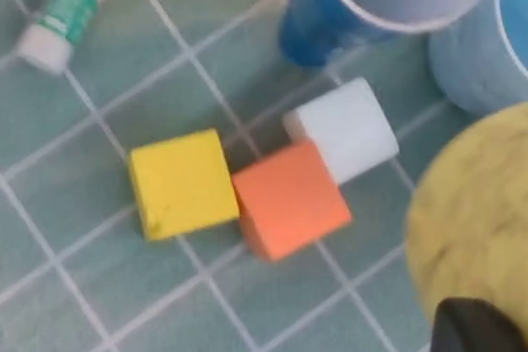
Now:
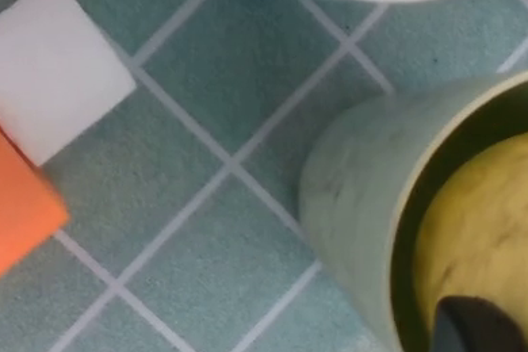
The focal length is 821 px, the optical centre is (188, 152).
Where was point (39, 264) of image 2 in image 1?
[303, 261]
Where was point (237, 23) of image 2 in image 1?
[456, 134]
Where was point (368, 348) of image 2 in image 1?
out of view
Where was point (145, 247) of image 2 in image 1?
[372, 266]
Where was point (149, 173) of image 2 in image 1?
[383, 218]
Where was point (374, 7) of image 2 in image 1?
out of view
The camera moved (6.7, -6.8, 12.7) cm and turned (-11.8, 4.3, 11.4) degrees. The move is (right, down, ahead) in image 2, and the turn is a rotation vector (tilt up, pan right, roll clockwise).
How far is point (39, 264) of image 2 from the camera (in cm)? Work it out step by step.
Same point in image 1: (303, 261)
Lens distortion: small
With the camera's turn undone = (303, 261) rotated by (11.8, -4.3, -11.4) degrees = (243, 74)
Parallax in x = 243 - 39 = 204 px
Pixels from centre = 243 - 188 = 55 px
Depth = (focal length · move right - pixels from centre · move ahead) / parallax = (821 · 6.7 - 55 · 12.7) / 204 = (5500.7 - 698.5) / 204 = 4802.2 / 204 = 23.5 cm
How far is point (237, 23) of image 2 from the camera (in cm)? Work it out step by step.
Same point in image 1: (456, 134)
Lens distortion: small
With the camera's turn undone = (456, 134) rotated by (11.8, -4.3, -11.4) degrees = (371, -83)
Parallax in x = 371 - 237 = 134 px
Pixels from centre = 371 - 188 = 183 px
Depth = (focal length · move right - pixels from centre · move ahead) / parallax = (821 · 6.7 - 183 · 12.7) / 134 = (5500.7 - 2324.1) / 134 = 3176.6 / 134 = 23.7 cm
